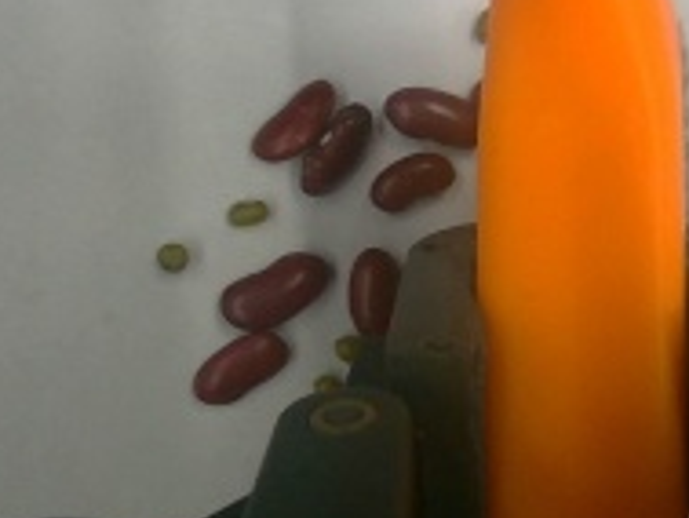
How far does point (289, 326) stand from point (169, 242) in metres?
0.022

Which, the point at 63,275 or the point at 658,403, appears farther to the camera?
the point at 63,275

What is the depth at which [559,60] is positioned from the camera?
7.1cm

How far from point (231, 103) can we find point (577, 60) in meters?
0.070

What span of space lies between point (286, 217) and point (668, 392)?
7.2 centimetres

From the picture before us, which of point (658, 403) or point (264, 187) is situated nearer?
point (658, 403)

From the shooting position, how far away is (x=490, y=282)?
77 millimetres

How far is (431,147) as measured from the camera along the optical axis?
13.3 cm

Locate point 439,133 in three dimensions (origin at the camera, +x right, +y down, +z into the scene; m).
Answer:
(0.016, -0.021, 0.132)

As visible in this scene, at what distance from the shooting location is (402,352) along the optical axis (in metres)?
0.072

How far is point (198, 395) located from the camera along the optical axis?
0.410 feet

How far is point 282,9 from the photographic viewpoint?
0.430ft

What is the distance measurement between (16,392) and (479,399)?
0.249 feet

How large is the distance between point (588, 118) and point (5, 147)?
0.286 ft

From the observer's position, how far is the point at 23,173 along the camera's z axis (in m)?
0.125

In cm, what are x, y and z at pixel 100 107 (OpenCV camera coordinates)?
(-3.4, -2.2, 12.7)

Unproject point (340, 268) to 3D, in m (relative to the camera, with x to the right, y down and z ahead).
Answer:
(0.000, 0.002, 0.130)

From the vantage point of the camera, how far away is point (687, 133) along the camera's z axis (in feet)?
0.459

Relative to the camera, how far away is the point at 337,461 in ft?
0.215

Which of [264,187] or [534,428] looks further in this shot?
[264,187]
